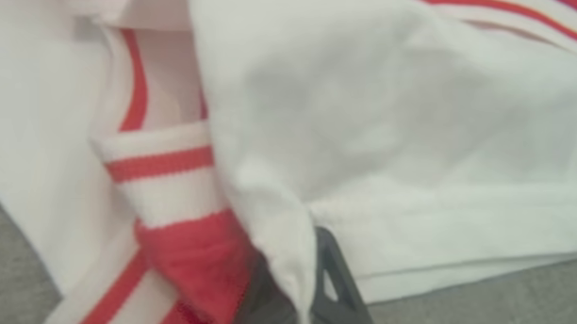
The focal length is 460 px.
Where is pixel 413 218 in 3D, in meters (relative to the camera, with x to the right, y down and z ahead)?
(0.031, 0.014, 0.111)

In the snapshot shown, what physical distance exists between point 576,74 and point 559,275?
0.057 metres

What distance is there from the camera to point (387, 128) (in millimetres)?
107

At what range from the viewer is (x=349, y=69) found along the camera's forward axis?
10.0 centimetres

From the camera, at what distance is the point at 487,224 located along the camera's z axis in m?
0.118

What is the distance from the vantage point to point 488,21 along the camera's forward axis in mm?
126

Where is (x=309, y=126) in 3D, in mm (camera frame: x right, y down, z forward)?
(5, -7, 99)

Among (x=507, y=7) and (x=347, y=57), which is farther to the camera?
(x=507, y=7)

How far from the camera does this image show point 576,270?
0.131 metres

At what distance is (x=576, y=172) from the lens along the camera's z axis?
12.8 centimetres

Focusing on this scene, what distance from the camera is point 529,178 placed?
12.3 centimetres

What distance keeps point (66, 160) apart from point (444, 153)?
0.086m

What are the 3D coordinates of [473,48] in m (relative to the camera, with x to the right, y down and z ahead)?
(0.044, -0.027, 0.111)

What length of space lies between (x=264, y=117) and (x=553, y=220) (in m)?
0.088

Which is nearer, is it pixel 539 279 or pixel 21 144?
pixel 21 144

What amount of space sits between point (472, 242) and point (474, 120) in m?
0.031

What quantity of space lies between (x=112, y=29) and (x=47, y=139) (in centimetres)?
2.9

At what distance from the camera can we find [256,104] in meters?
0.092

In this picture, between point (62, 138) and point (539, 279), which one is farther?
point (539, 279)

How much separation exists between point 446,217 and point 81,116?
89 millimetres

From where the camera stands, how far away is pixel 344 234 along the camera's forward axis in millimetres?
105
